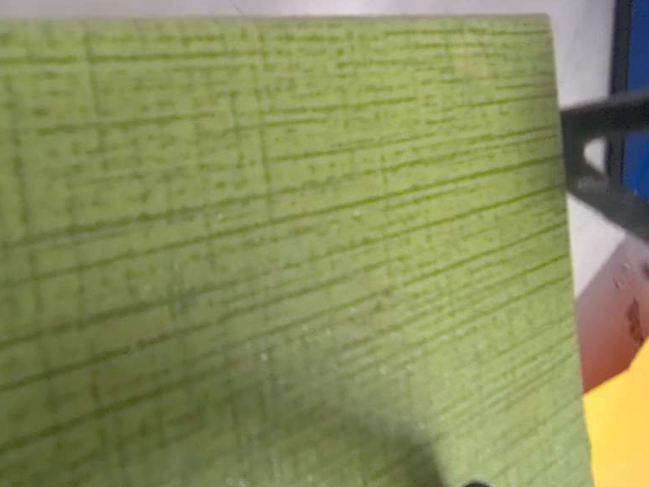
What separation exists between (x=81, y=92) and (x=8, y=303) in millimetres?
23

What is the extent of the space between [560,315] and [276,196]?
0.08 meters

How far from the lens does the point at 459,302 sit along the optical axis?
0.11m

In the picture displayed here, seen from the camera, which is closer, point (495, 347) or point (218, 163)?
point (218, 163)

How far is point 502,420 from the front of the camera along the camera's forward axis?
0.387 ft

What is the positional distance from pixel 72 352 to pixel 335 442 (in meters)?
0.04

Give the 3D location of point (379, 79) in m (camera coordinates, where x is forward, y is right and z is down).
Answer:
(0.095, 0.008, -0.025)

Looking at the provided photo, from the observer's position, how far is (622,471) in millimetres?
342

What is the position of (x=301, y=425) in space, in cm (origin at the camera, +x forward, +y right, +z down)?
(8.3, -0.4, 2.4)

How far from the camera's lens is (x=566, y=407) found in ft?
0.45

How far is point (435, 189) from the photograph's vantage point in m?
0.10

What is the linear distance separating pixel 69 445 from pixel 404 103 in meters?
0.07

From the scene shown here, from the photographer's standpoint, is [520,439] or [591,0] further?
[591,0]

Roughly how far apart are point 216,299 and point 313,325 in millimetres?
17

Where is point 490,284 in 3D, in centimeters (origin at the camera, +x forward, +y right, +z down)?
(11.6, 2.9, 0.7)

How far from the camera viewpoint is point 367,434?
0.09m

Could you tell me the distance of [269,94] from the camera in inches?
3.10

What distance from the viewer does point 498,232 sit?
11.8 centimetres

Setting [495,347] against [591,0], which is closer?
[495,347]

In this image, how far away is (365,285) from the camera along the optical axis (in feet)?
0.30

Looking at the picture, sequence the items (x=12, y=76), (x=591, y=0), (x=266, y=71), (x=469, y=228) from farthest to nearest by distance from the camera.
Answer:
(x=591, y=0) > (x=469, y=228) > (x=266, y=71) > (x=12, y=76)

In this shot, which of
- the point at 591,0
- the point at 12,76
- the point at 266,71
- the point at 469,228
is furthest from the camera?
the point at 591,0
